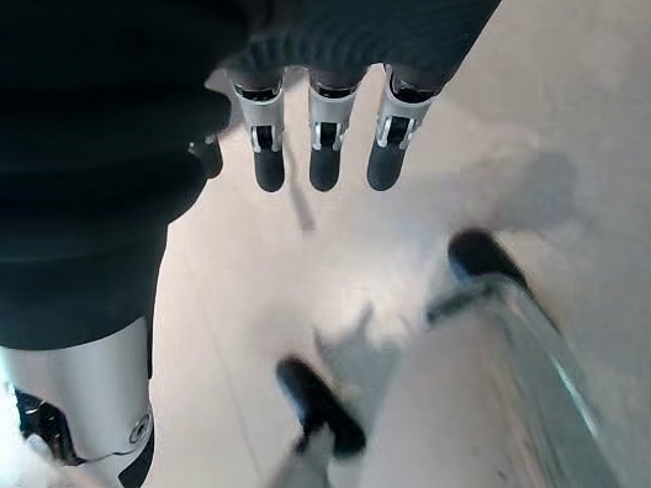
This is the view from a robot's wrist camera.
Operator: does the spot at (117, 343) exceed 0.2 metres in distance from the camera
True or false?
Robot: False.
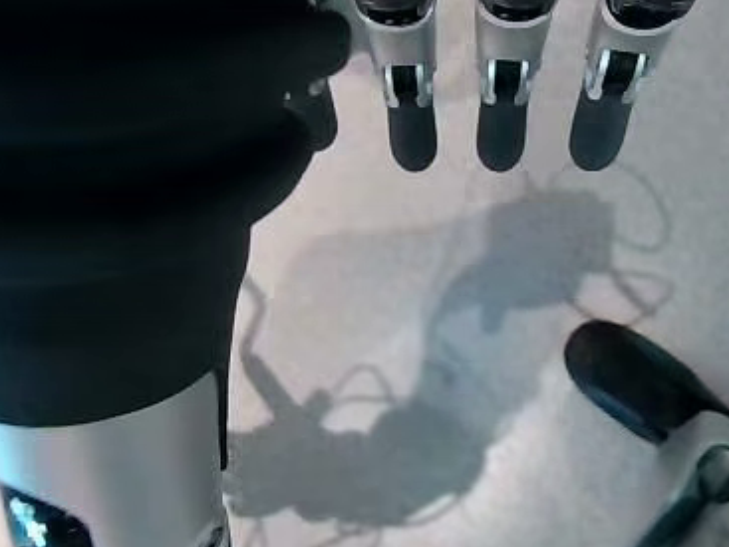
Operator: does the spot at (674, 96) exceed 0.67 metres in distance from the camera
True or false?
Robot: False.
